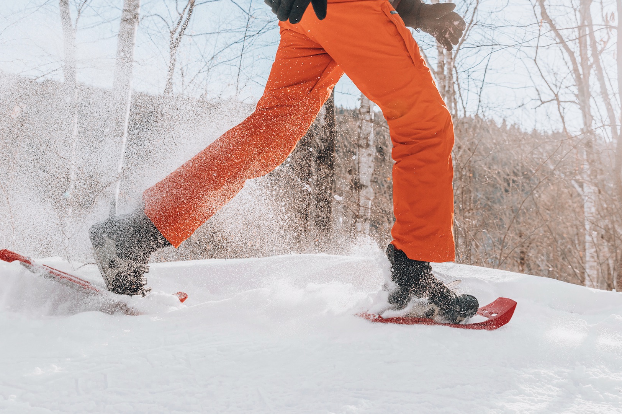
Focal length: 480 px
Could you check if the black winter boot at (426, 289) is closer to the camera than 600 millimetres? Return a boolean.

false

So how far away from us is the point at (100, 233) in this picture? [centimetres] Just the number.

147.5

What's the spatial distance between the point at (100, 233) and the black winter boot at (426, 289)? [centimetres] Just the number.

101.4

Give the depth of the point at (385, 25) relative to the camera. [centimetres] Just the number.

149.7

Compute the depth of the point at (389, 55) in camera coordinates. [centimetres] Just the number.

149.3

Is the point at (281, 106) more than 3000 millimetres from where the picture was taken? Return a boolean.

false

